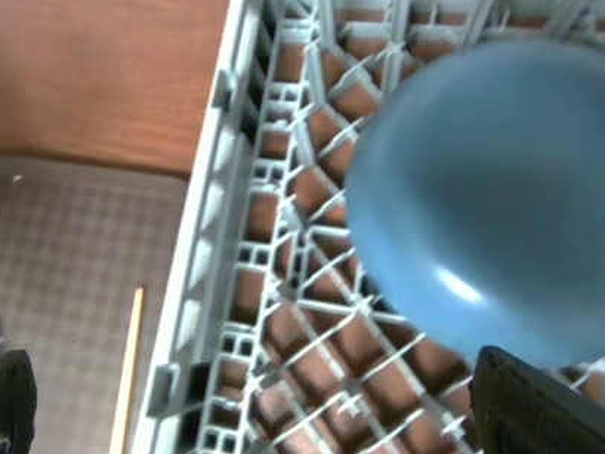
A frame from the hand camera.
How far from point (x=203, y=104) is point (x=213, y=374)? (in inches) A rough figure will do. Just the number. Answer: 9
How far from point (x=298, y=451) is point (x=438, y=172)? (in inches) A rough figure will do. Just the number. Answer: 9
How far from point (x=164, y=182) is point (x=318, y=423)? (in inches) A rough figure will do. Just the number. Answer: 9
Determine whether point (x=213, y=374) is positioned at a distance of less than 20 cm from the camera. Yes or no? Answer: No
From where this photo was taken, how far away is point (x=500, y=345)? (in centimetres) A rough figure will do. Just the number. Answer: 26
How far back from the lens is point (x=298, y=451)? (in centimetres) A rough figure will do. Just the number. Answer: 34
